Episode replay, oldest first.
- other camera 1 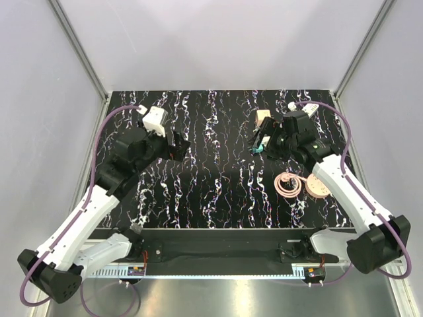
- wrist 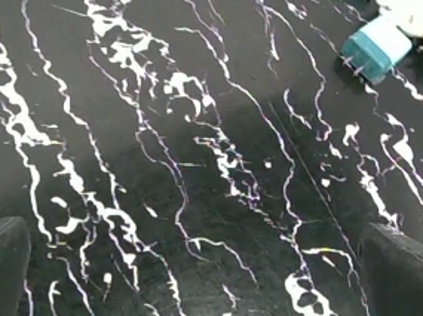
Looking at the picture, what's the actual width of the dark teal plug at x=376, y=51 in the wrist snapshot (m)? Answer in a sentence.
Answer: I'd say 0.051 metres.
